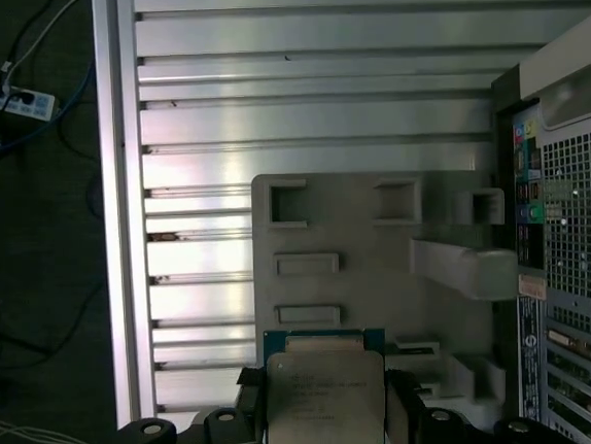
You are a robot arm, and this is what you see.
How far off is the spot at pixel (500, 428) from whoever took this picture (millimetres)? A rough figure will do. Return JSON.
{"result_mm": 101}
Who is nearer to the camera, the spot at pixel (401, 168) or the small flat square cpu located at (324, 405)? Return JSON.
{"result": "small flat square cpu located at (324, 405)"}
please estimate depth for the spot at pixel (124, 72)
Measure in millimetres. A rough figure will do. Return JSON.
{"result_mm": 361}
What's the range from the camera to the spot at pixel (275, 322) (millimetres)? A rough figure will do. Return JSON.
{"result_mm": 355}
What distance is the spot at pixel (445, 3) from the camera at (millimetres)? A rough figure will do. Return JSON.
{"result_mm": 362}
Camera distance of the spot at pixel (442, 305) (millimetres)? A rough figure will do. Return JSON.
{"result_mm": 364}
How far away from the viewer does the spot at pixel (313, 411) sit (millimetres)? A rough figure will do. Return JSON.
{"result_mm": 141}
